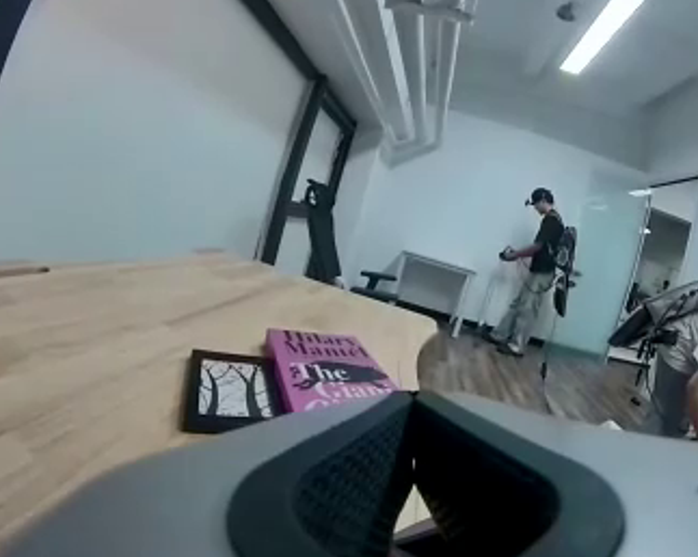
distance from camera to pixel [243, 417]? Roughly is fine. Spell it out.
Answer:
thirty-six centimetres
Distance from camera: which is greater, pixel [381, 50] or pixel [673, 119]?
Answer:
pixel [673, 119]
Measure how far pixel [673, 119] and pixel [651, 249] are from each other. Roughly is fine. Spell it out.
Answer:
one hundred seventy-one centimetres
